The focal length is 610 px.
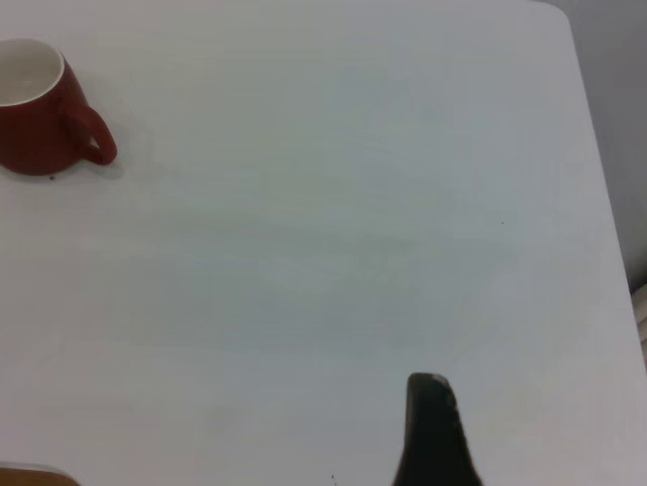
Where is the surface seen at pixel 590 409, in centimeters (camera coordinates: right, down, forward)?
(21.0, 12.4, 47.9)

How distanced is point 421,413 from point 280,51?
60.0 cm

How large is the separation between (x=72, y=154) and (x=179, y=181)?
0.304ft

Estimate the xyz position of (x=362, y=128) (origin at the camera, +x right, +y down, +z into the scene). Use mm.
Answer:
(44, -119, 609)

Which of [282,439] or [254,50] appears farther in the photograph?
[254,50]

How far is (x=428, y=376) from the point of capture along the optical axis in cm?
48.3

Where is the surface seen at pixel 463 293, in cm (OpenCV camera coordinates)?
(12.3, 3.8, 52.3)

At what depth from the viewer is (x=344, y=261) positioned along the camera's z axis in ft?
1.740

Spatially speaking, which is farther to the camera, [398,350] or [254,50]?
[254,50]

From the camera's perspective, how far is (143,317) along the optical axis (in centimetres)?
49.1

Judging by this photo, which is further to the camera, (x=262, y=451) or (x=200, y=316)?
(x=200, y=316)

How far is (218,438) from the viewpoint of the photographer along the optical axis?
0.448 metres

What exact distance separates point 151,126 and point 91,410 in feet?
0.896

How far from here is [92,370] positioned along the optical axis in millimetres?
467

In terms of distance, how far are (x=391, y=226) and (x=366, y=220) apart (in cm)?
2.3

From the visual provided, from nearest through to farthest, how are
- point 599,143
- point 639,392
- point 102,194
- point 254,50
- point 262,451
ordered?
1. point 262,451
2. point 639,392
3. point 102,194
4. point 254,50
5. point 599,143

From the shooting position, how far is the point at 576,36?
72.7 cm

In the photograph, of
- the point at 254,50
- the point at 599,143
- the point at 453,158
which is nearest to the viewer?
the point at 453,158

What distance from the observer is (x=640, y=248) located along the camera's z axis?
31.91 inches

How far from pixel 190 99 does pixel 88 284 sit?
0.707ft

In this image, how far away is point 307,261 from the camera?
1.732 ft

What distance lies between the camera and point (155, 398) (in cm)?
46.0

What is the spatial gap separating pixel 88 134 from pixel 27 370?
0.194 m
